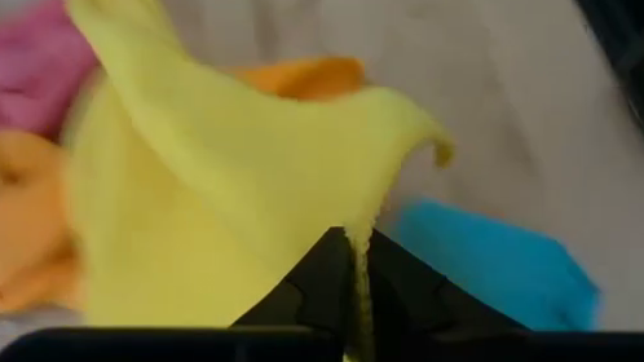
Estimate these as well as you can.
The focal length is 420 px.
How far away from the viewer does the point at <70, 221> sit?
I'd say 255 millimetres.
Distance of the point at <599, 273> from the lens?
That's 212 millimetres.
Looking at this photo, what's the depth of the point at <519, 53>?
Approximately 257 millimetres.
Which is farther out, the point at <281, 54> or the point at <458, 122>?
The point at <281, 54> lies farther out.
